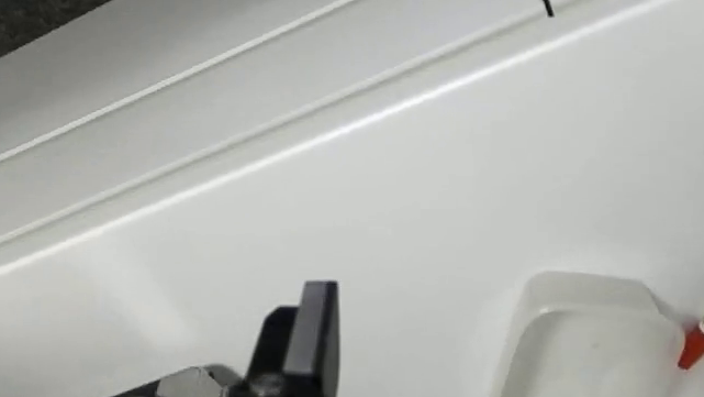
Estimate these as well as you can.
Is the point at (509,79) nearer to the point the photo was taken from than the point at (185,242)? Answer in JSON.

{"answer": true}

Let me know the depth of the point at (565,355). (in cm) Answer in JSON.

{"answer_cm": 57.5}

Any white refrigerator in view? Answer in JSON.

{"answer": false}

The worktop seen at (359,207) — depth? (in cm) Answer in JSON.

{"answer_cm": 50.6}

